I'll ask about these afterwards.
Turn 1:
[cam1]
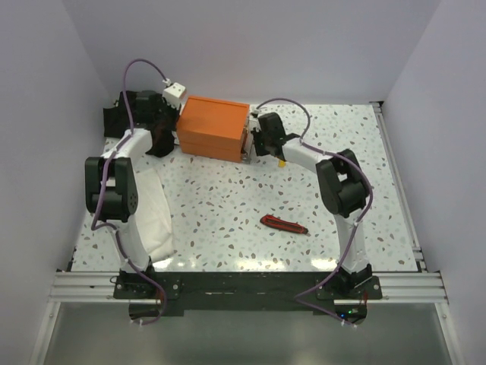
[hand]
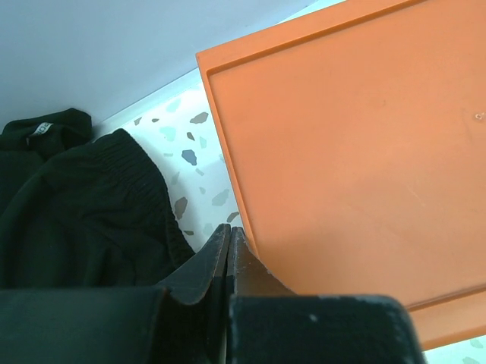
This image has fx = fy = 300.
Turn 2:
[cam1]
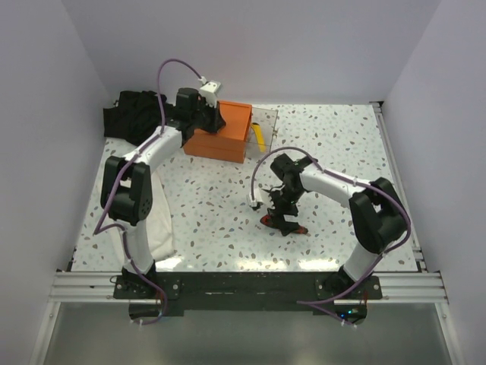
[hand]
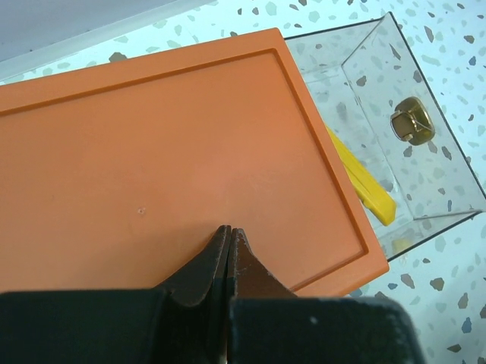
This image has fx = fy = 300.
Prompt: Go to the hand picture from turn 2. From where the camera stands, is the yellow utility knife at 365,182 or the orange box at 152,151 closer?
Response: The orange box sits closer.

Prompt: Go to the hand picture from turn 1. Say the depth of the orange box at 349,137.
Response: Maybe 13.7 centimeters.

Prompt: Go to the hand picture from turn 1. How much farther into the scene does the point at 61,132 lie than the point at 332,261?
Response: 18.1 centimeters.

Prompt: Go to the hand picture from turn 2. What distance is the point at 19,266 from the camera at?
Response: 12.8 centimeters, roughly.

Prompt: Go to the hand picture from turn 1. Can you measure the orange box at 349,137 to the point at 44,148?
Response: Roughly 30.0 centimeters.

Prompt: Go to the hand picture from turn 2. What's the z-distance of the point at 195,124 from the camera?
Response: 16.1 centimeters or so.

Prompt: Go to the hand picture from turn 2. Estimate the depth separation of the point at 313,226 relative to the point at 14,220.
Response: That's about 3.2 centimeters.

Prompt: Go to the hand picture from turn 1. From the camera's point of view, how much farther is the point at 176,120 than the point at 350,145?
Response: 18.4 centimeters more distance.

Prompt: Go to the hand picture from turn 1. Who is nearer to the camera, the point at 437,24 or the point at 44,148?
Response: The point at 437,24.

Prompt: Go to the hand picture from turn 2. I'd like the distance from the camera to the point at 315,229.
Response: Its depth is about 16.3 centimeters.

